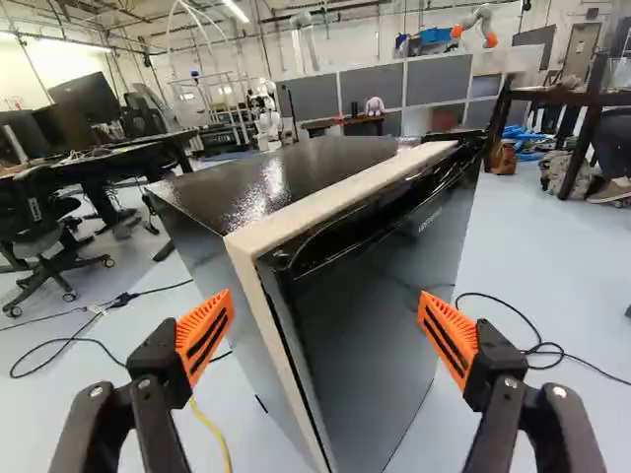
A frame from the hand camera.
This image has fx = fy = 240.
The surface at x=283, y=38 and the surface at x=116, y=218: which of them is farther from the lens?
The surface at x=283, y=38 lies farther out.
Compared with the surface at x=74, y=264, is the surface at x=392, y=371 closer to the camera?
Yes.
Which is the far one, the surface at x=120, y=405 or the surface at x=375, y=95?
The surface at x=375, y=95 is further away.
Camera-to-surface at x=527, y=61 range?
The depth is 2.94 m.
